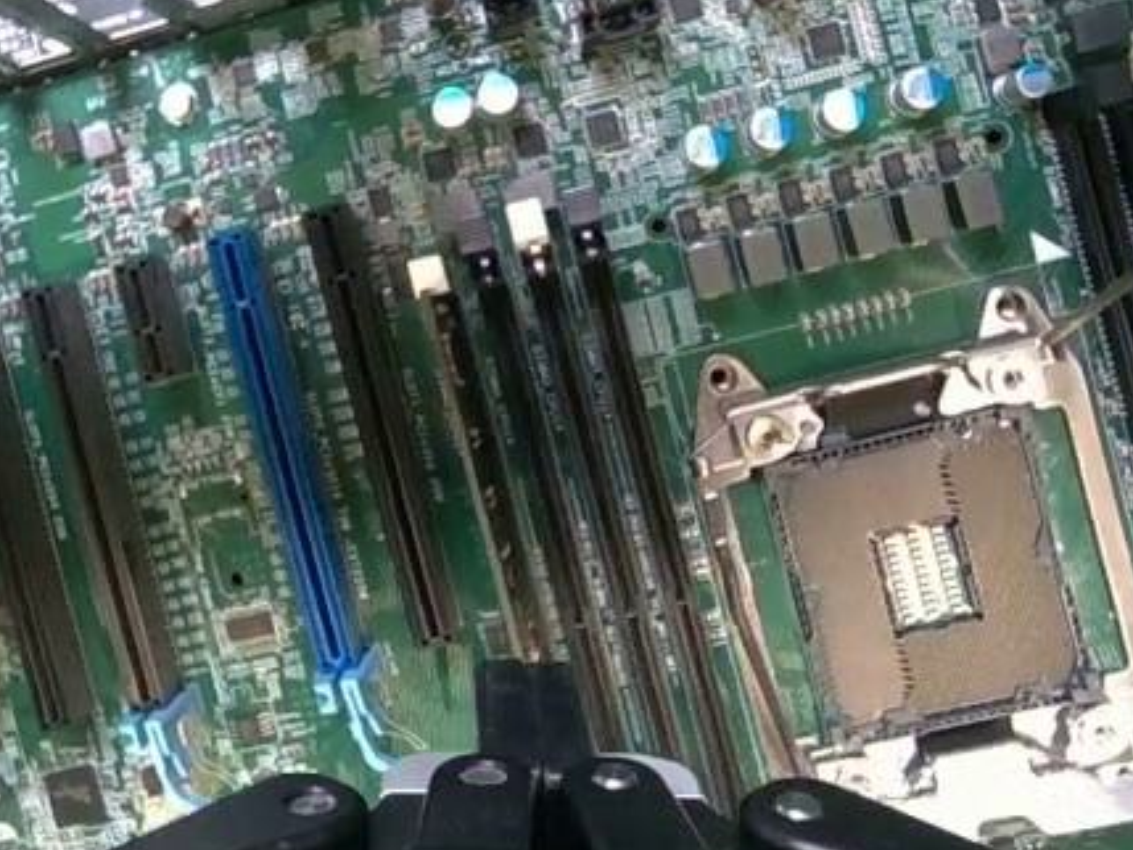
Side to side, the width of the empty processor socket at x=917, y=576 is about 0.049 m.
